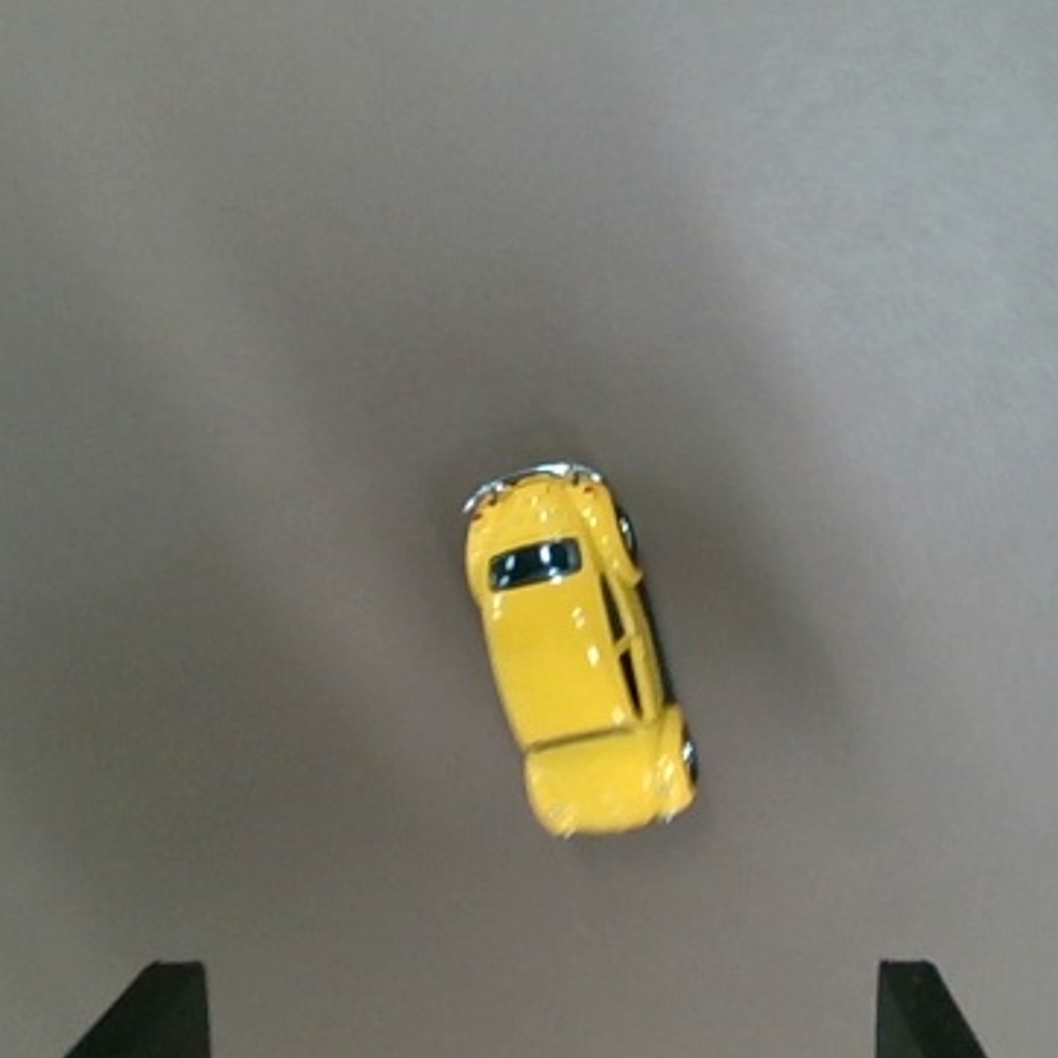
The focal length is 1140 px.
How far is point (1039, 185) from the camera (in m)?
0.295
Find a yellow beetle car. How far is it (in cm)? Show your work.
Position in the image: (553, 556)
Opposite edges: (527, 471), (627, 829)
Span in pixels = √((627 - 527)² + (829 - 471)²) = 372 px
True span ≈ 10.5 cm
Depth = focal length · true span / span in pixels = 1140 · 10.5 / 372 = 32.2 cm
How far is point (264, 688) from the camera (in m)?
0.357
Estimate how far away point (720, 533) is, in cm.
32.7
